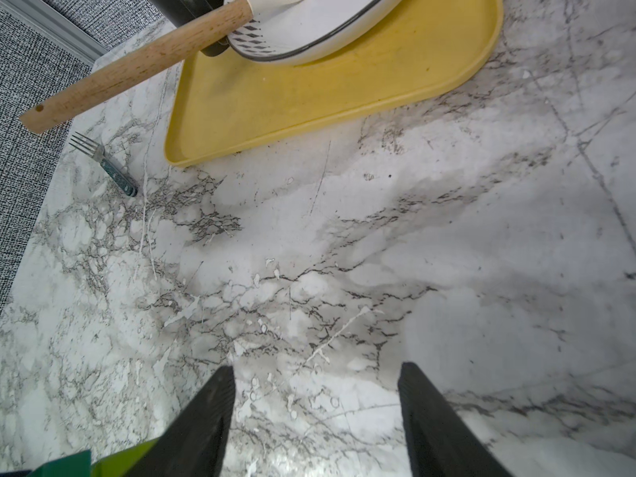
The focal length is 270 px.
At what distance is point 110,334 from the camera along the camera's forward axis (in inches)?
11.32

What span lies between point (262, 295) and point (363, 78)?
0.543ft

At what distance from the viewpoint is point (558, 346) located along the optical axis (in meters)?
0.115

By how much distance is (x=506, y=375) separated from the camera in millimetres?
121

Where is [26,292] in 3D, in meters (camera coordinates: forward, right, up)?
(0.439, -0.486, -0.084)

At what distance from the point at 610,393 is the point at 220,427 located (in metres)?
0.144

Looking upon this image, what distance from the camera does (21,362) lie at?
382 mm

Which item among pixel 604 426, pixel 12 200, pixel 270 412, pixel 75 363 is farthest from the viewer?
pixel 12 200

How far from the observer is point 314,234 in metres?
0.188

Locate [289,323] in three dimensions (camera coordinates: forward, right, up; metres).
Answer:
(0.181, -0.020, -0.053)

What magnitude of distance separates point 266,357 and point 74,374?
0.279 m

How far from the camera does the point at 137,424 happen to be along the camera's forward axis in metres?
0.233

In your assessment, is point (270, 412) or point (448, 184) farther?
point (270, 412)

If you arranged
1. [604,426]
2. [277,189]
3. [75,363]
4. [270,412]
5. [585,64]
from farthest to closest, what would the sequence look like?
[75,363], [277,189], [270,412], [585,64], [604,426]

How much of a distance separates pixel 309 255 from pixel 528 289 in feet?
0.392

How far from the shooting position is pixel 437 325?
0.138 m

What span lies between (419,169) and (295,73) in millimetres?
145

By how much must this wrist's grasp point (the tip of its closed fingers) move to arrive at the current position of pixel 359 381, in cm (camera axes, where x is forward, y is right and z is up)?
(5.4, 2.4, -2.6)

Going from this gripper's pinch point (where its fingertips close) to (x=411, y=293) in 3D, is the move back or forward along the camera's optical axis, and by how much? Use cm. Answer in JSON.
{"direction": "forward", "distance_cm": 5.1}

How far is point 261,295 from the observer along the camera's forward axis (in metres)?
0.199

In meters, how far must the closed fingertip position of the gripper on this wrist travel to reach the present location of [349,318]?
0.068

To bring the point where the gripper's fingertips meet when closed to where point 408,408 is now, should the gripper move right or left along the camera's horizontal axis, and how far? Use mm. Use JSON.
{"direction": "right", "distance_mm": 32}

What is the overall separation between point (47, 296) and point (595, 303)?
0.593m

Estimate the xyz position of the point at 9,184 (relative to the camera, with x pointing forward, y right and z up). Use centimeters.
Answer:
(51.9, -61.5, 10.0)

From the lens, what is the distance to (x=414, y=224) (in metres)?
0.155

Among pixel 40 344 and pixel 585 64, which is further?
pixel 40 344

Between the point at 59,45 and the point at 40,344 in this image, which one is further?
the point at 59,45
